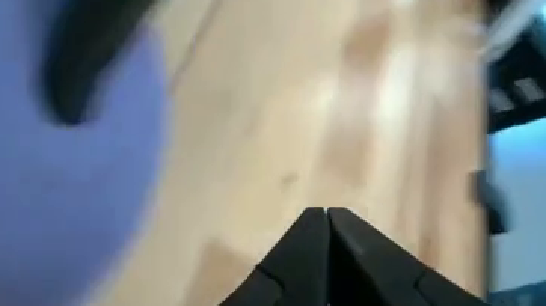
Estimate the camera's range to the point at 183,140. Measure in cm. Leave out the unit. 20.8
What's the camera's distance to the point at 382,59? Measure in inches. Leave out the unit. 13.5
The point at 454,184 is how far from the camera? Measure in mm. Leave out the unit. 368
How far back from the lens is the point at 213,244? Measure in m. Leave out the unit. 0.204
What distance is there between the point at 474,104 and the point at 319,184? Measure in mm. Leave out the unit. 247
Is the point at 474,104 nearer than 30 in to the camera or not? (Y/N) Y
